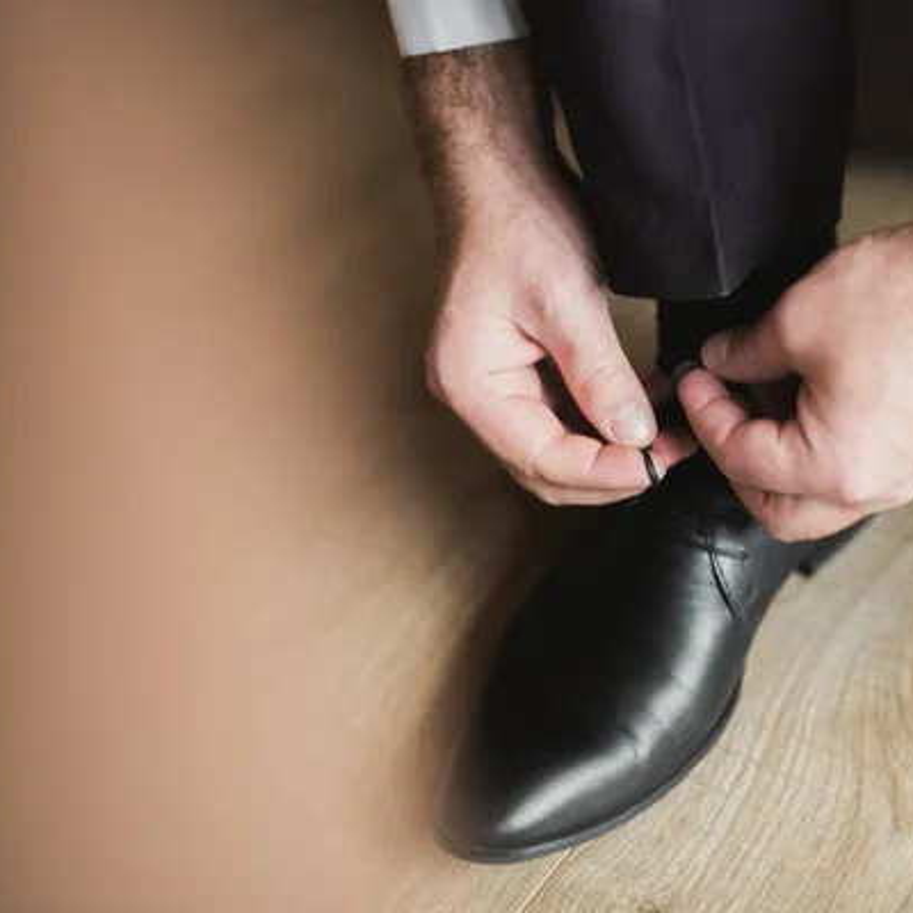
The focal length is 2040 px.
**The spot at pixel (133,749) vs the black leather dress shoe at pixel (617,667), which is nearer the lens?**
The spot at pixel (133,749) is in front.

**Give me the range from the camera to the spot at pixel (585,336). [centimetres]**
73.8 cm, roughly.

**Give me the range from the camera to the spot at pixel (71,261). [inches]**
16.3 in or so.

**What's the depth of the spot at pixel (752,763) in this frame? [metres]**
The depth is 0.790 m.

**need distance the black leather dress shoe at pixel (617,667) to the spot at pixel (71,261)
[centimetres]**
Looks like 40.0 cm.

